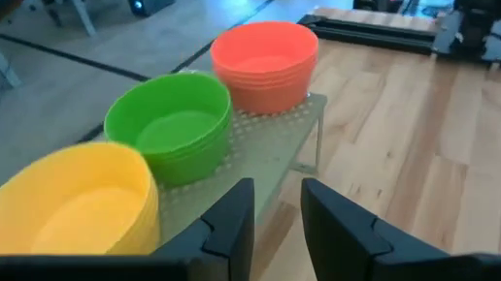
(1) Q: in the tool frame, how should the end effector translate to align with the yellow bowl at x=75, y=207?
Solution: 6.2 in left, then 3.4 in down
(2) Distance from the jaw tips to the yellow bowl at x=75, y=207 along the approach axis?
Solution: Approximately 5.0 in
